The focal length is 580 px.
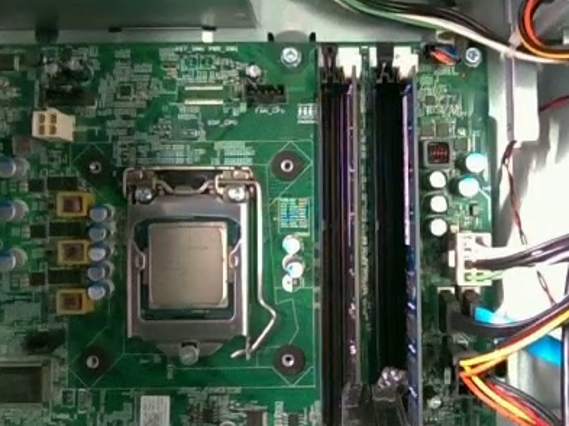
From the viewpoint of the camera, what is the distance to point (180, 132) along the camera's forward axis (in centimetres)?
23.0

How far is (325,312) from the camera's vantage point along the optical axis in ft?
0.736

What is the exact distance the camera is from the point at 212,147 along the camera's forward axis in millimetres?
229

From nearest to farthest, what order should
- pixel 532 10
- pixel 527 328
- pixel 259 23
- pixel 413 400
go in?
pixel 527 328
pixel 532 10
pixel 413 400
pixel 259 23

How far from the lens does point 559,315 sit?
0.556 feet

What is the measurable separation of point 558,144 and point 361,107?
0.088 m

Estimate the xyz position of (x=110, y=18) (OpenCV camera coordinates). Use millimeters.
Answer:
(-68, -77, 229)

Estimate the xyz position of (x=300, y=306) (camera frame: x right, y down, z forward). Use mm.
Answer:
(7, 36, 226)

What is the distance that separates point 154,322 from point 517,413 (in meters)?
0.133

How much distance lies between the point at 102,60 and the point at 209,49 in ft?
0.141

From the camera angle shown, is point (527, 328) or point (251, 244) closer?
point (527, 328)

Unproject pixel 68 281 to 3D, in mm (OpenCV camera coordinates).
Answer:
(-83, 26, 231)

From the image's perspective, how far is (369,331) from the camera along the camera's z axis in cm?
22.2

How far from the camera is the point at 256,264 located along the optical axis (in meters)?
0.225

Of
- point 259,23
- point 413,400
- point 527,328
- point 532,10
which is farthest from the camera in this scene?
point 259,23

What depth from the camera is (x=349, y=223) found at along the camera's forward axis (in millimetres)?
221

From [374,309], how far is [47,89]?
0.153 meters

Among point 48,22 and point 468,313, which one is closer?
point 468,313

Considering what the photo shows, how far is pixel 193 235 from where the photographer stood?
22.3 cm

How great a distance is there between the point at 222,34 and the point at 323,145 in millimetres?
64

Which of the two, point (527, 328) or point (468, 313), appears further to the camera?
point (468, 313)

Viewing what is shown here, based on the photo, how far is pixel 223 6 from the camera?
0.699 feet

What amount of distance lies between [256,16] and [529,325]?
15.3 cm
